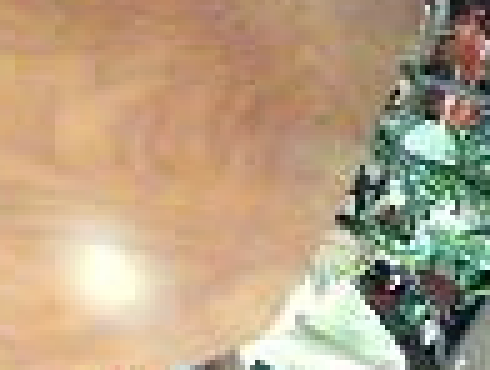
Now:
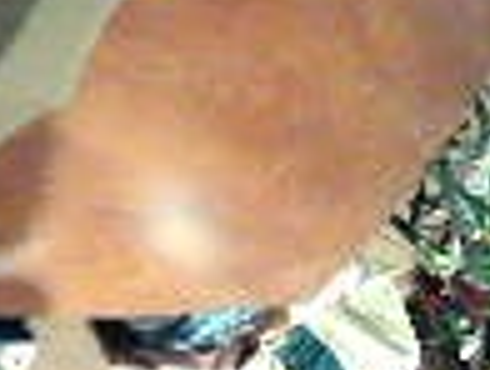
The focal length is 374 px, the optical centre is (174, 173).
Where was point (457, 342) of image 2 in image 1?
[416, 330]
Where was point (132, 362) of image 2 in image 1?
out of view
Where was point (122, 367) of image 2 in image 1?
out of view
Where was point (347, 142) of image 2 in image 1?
[265, 44]
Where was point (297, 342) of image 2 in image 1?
out of view
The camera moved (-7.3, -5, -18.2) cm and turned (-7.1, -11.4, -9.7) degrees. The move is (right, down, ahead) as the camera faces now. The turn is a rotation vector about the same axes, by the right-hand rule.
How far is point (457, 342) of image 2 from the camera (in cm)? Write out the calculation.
Same point in image 1: (416, 330)
Lens distortion: too large to triangulate
Depth ≈ 553.0 cm
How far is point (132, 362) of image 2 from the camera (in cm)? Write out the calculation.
Same point in image 1: out of view, so can't triangulate
Depth ≈ 72.2 cm
